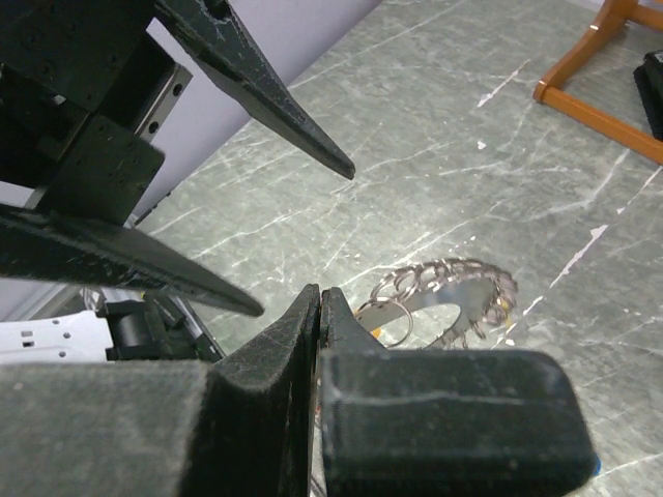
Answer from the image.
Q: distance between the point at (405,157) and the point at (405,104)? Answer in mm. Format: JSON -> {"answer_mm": 96}
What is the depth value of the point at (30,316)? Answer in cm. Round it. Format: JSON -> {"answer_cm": 63}
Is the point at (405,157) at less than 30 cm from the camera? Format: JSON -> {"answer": false}
